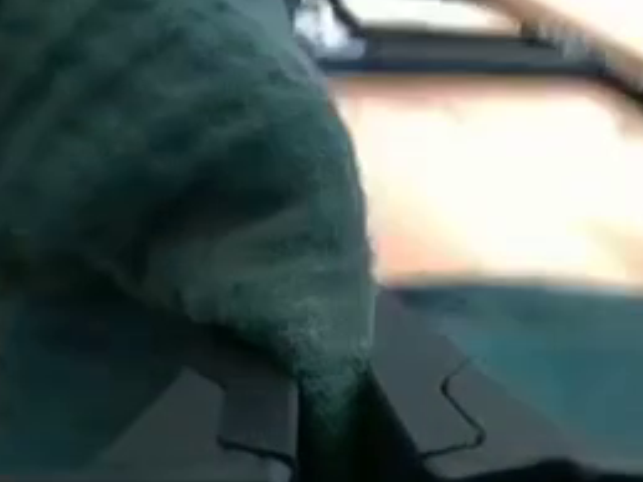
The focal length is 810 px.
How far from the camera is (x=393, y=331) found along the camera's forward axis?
8.2 cm

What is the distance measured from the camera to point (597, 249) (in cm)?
51.8

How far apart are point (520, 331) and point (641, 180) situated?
0.28m

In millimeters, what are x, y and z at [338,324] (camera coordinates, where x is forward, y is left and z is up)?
(82, -1, -8)

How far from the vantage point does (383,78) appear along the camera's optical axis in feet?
2.17

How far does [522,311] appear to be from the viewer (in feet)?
1.37

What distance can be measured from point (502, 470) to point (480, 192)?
495mm

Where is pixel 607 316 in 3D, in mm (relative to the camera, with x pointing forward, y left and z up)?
(433, -143, -37)

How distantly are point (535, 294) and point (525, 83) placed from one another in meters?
0.36

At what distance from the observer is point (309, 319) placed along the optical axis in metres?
0.08

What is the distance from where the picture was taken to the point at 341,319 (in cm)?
8.3

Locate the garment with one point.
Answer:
(304,329)

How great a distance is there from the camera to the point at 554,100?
0.73 m

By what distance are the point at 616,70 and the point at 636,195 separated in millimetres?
249

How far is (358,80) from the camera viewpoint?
64.3cm
